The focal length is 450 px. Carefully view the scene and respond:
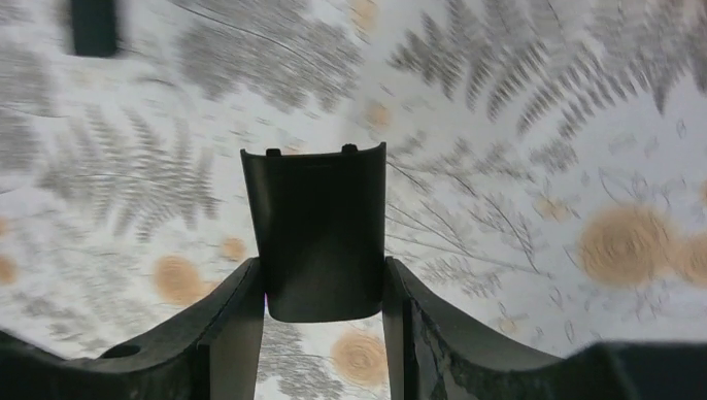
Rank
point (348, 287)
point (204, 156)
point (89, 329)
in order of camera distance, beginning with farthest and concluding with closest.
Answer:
point (89, 329), point (204, 156), point (348, 287)

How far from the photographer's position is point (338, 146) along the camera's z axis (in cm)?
27.4

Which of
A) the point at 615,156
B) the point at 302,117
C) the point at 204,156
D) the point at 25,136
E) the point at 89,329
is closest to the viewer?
the point at 615,156

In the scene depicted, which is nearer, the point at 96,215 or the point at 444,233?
the point at 444,233

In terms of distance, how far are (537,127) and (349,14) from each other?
12.1cm

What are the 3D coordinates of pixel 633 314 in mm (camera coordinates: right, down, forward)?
(158, 65, 259)

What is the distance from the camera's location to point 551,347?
0.895ft

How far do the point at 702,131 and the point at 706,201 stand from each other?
0.036m

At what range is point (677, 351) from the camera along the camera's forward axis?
3.5cm

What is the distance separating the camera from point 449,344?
0.254 feet

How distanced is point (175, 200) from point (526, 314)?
0.242 metres

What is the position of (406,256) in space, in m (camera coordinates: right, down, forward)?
(0.033, 0.035, 0.280)

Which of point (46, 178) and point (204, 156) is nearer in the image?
point (204, 156)

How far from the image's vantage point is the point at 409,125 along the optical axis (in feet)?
0.861

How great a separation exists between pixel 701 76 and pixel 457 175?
124mm

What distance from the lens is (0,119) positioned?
0.327 m

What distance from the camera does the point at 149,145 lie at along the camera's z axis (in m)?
0.303

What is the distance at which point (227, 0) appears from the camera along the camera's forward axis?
0.269 m

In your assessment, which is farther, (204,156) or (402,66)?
(204,156)

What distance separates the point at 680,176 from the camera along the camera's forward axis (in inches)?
9.40

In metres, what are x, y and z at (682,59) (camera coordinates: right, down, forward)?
(0.160, -0.068, 0.228)

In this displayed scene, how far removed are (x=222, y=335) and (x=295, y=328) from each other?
23.2 centimetres

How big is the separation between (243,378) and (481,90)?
201 millimetres
